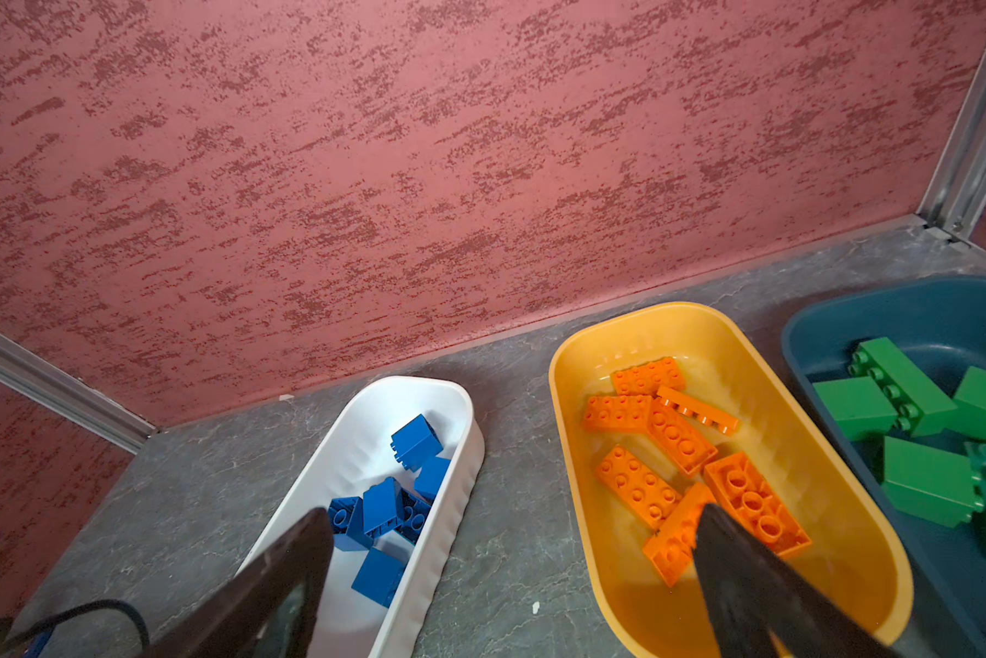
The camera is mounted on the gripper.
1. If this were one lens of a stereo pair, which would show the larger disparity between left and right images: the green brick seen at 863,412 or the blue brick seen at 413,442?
the green brick
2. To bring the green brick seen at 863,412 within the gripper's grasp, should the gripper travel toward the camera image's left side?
no
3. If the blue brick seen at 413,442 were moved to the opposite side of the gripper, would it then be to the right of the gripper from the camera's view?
yes
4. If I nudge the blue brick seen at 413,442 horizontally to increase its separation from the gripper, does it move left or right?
left
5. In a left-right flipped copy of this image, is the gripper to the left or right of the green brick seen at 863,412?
right
